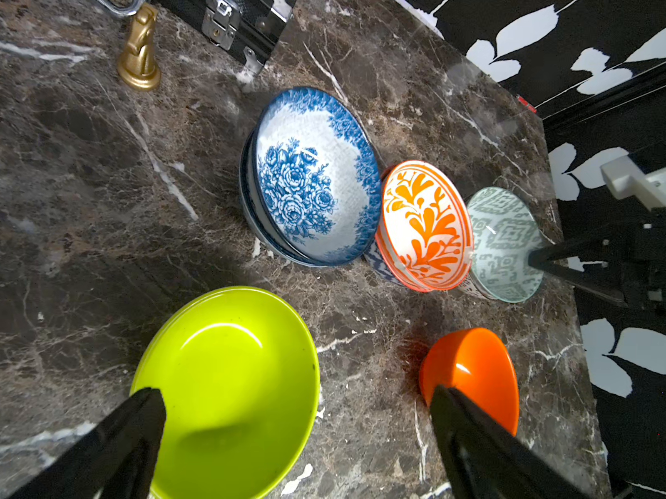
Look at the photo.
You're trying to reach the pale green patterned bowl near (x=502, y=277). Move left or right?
right
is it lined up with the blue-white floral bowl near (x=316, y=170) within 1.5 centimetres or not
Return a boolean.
false
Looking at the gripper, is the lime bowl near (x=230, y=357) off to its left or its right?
left
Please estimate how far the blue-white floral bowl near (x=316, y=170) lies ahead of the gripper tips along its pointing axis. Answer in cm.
18.3 centimetres
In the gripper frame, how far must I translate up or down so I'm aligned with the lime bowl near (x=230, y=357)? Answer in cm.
7.4 centimetres down
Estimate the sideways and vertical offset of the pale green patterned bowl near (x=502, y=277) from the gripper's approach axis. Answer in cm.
23.5 centimetres right / 9.1 centimetres down
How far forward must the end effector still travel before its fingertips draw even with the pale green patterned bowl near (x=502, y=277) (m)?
0.206 metres
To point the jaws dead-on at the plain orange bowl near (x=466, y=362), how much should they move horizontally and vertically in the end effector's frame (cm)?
19.0 centimetres right / 16.6 centimetres down
